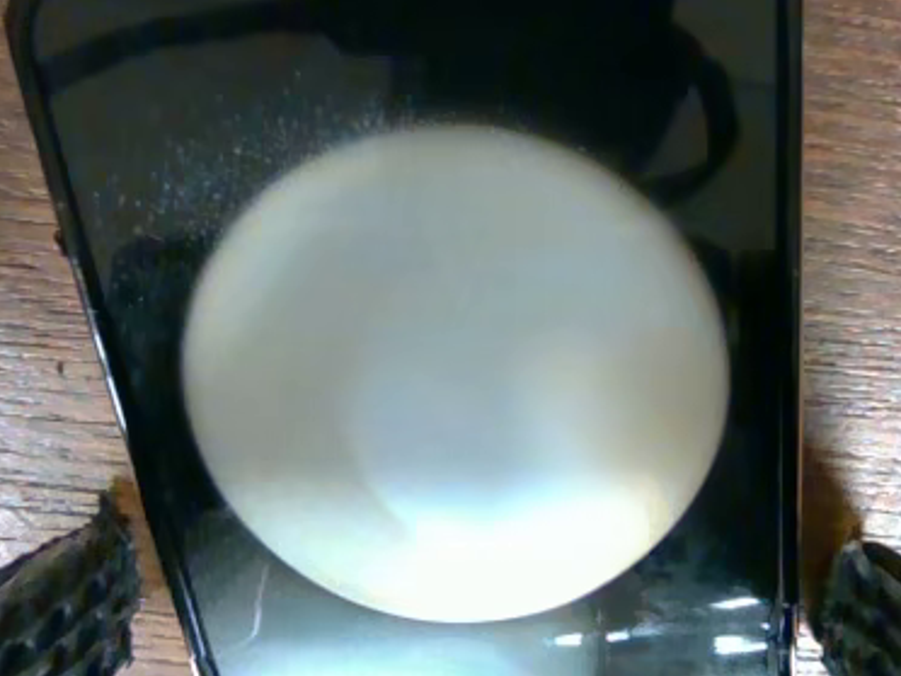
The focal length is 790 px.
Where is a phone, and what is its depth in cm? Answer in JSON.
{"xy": [560, 8], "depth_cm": 7.5}
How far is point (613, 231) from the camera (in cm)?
8.0
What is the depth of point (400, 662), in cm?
9.8
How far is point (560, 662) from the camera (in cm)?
9.8
